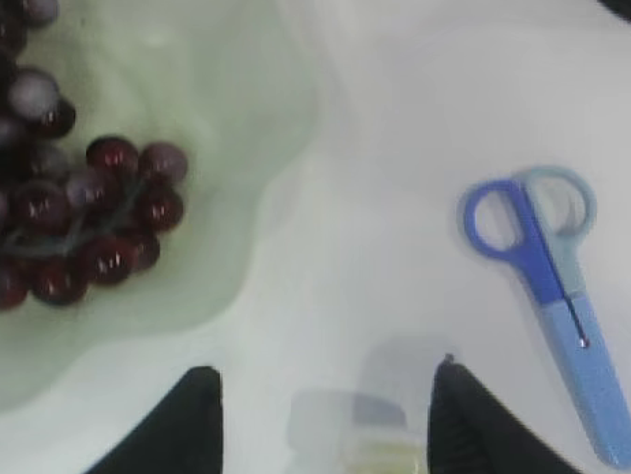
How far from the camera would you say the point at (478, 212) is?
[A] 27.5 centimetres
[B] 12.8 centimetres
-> [A] 27.5 centimetres
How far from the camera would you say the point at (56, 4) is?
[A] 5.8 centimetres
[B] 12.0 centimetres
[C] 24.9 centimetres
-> [C] 24.9 centimetres
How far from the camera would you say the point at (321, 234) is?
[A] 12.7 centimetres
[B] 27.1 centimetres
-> [B] 27.1 centimetres
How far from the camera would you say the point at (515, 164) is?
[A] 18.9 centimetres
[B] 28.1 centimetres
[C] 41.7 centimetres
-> [B] 28.1 centimetres
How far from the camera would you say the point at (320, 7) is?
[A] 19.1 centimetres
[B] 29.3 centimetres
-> [B] 29.3 centimetres
